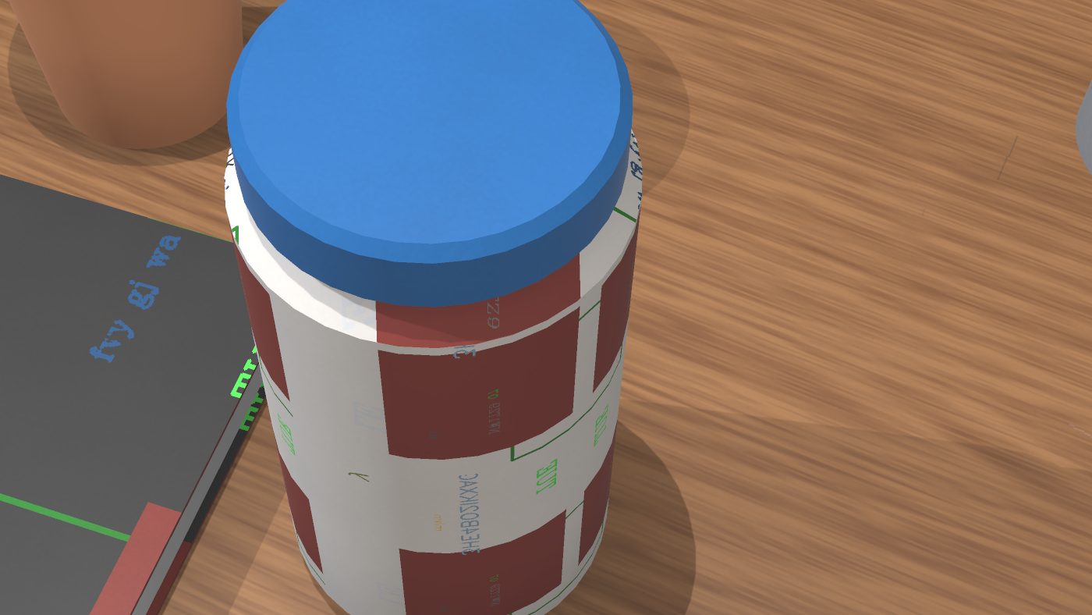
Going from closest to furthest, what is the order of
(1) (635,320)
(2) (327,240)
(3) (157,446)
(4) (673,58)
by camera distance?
(2) (327,240)
(3) (157,446)
(1) (635,320)
(4) (673,58)

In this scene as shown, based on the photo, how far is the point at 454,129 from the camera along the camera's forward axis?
10.20 inches

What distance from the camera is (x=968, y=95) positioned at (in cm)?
44.6

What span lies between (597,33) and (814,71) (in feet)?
0.622

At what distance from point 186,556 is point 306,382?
0.335ft

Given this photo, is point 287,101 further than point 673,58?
No

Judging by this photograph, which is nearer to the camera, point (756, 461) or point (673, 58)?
point (756, 461)

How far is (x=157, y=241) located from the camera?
0.396 m

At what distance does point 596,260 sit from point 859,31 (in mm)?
213

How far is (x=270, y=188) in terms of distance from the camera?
0.253 m

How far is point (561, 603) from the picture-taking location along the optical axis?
1.198 feet

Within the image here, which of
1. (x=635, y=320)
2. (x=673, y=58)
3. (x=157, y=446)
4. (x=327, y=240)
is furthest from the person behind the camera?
(x=673, y=58)

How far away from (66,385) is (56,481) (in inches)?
0.92

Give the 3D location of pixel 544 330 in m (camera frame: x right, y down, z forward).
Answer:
(0.000, 0.004, 0.267)

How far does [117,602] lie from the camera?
13.65 inches

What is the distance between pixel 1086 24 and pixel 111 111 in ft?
0.823

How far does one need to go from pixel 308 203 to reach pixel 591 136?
43 mm

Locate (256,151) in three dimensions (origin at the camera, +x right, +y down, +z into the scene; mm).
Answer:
(-42, -23, 256)

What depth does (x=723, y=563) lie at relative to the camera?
1.217 ft

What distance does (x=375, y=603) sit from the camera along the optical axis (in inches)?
13.53

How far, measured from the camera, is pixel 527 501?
0.311m

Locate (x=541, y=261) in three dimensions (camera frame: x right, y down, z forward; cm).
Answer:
(-0.1, -0.7, 25.6)
